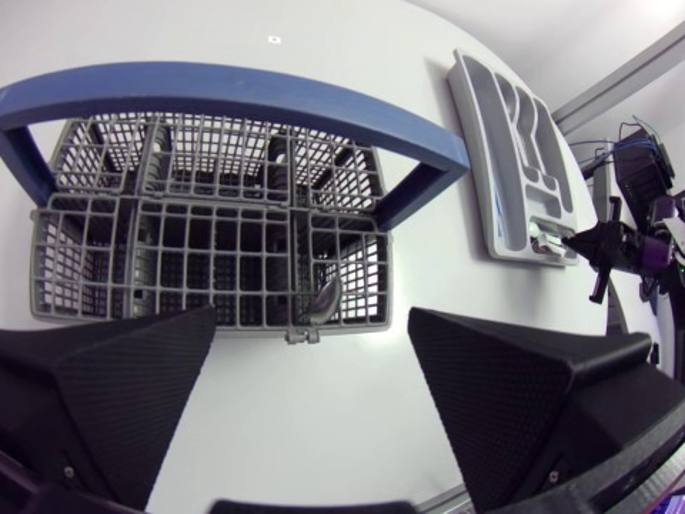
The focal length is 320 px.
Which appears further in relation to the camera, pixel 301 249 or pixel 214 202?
pixel 301 249

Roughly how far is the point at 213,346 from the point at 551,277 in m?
0.54

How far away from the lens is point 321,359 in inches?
11.75

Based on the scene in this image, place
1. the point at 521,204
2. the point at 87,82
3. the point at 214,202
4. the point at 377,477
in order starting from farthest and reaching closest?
1. the point at 521,204
2. the point at 377,477
3. the point at 214,202
4. the point at 87,82

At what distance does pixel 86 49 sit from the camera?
250 millimetres

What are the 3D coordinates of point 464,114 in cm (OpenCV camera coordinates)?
(19.9, -22.0, 45.4)

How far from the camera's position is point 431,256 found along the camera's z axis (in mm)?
381

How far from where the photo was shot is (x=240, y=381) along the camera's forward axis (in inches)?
10.35

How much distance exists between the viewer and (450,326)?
8.5cm

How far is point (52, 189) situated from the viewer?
12.6cm

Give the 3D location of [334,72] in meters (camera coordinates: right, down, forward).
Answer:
(-0.006, -0.252, 0.392)

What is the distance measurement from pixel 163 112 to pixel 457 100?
0.51 m

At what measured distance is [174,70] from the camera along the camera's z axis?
0.07m

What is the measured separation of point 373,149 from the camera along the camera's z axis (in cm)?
22.3

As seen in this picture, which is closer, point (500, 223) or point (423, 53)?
point (500, 223)

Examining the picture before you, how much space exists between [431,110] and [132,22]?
1.534 feet

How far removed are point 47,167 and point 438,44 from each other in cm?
66.7
